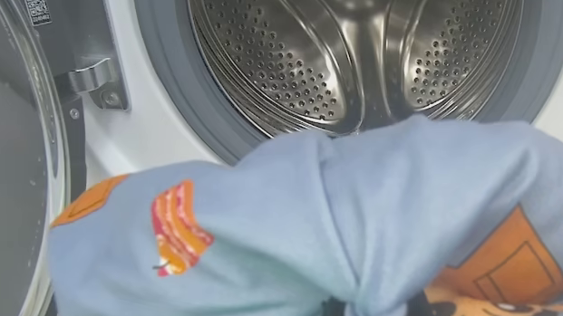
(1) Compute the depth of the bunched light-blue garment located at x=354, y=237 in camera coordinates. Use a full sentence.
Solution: The camera sees the bunched light-blue garment located at x=354, y=237 at a depth of 91 mm.
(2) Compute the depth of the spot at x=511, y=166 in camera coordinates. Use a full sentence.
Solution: The camera sees the spot at x=511, y=166 at a depth of 88 mm.
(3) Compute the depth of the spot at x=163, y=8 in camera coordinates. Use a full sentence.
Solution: The camera sees the spot at x=163, y=8 at a depth of 348 mm.
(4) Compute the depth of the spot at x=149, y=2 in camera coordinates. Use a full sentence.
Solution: The camera sees the spot at x=149, y=2 at a depth of 346 mm.
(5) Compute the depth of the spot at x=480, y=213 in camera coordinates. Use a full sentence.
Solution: The camera sees the spot at x=480, y=213 at a depth of 88 mm.
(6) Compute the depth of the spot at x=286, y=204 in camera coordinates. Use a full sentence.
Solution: The camera sees the spot at x=286, y=204 at a depth of 99 mm.
